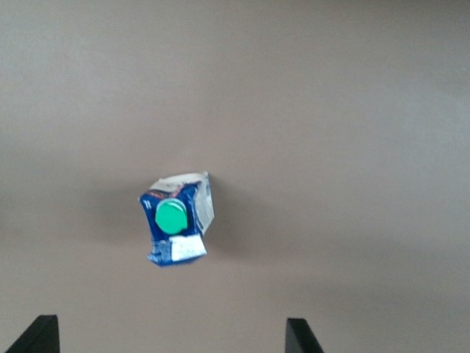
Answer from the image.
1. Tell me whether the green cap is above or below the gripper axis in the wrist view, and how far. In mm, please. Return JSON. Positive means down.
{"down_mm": -2}
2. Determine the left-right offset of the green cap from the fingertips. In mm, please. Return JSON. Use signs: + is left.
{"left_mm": 18}
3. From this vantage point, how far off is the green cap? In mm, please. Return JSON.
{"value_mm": 402}
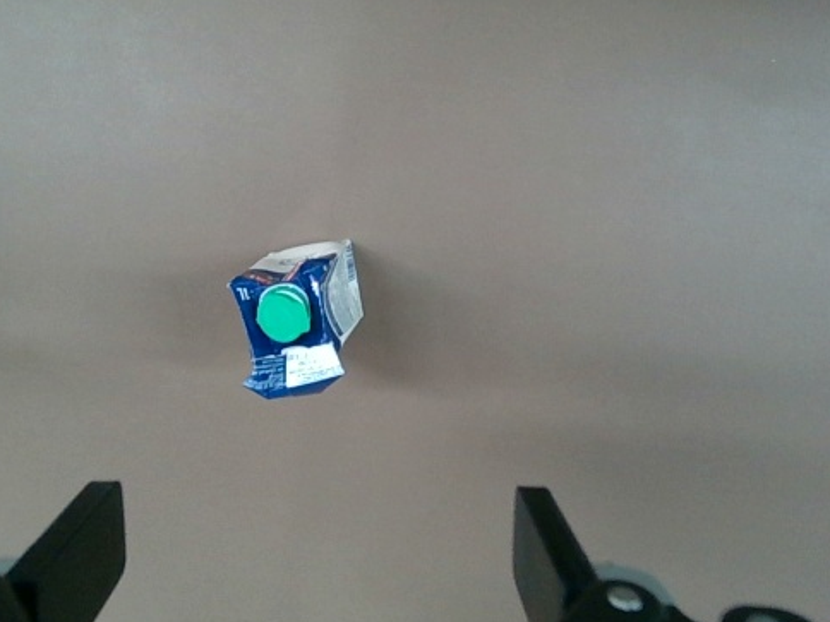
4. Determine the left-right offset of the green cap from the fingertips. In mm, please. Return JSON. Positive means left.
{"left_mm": 40}
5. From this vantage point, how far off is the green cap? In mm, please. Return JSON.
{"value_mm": 410}
